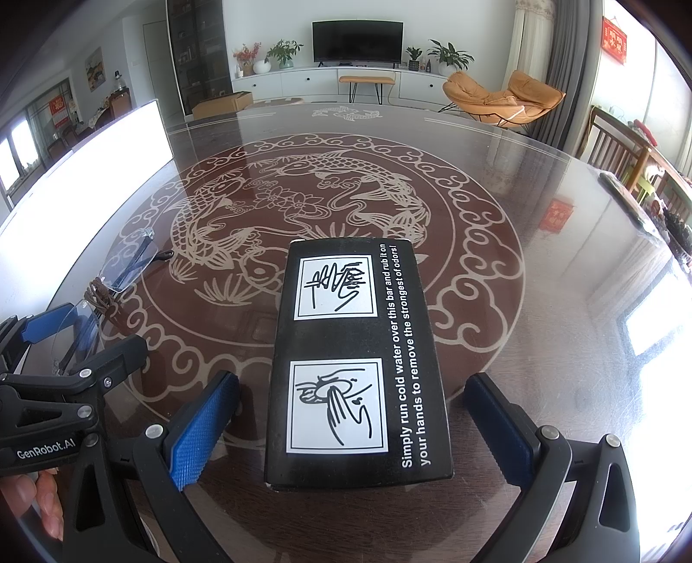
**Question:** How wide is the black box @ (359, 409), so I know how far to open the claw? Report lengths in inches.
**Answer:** 2

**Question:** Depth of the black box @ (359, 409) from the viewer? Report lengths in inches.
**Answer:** 3

